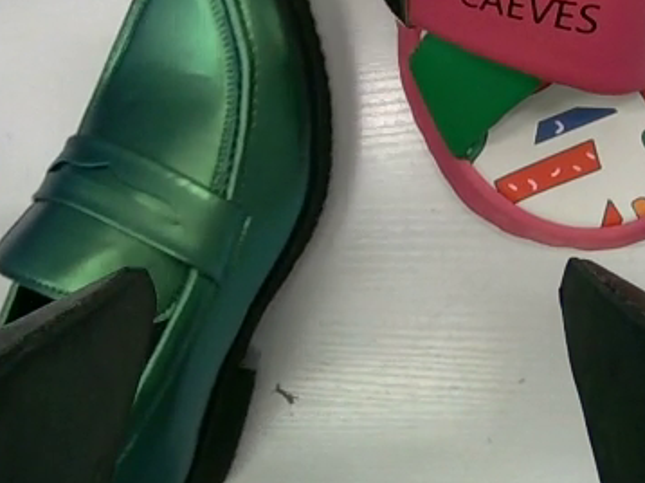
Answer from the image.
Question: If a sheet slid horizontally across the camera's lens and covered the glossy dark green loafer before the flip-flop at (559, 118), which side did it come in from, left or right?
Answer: Left

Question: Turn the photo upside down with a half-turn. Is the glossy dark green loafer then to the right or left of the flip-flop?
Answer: Right

